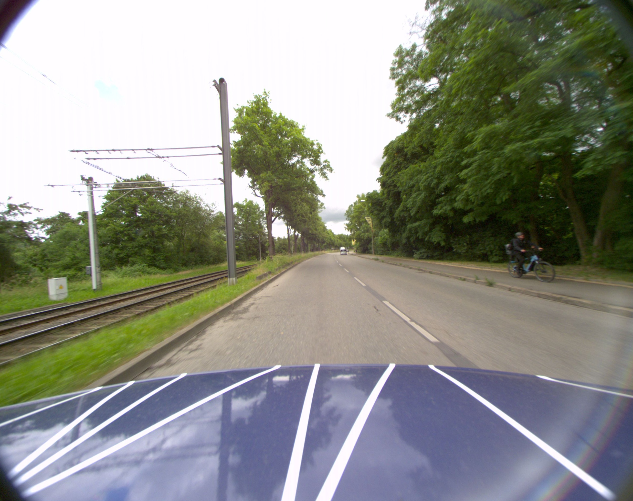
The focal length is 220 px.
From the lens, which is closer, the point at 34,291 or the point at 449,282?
the point at 449,282

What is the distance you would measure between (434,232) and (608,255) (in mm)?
10646

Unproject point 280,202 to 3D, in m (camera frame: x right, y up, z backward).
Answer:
(-3.84, 5.17, -22.92)

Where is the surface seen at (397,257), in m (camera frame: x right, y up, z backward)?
(11.37, -0.64, -31.72)

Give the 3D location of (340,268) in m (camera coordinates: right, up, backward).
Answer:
(2.10, -1.45, -20.27)

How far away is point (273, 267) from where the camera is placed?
50.1ft

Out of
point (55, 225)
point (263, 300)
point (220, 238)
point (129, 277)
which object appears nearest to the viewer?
point (263, 300)

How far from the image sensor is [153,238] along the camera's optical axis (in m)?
25.0

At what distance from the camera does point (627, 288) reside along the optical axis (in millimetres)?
6438

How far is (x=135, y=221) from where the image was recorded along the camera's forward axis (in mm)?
22864

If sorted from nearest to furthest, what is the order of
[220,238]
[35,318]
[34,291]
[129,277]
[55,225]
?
[35,318] < [34,291] < [129,277] < [55,225] < [220,238]

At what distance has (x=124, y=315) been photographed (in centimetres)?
873

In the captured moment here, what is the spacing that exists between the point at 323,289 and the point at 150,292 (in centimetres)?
1309

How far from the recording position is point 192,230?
91.8ft

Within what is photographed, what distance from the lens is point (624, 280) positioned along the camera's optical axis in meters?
7.40

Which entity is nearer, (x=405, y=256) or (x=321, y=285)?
(x=321, y=285)

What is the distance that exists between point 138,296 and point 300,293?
471 inches

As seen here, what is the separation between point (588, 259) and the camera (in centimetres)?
908

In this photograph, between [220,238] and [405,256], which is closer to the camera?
[405,256]

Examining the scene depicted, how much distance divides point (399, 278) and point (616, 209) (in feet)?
27.1

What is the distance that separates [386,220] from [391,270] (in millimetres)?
10494

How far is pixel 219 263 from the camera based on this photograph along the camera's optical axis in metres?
40.0

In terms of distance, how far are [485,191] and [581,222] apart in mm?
4237
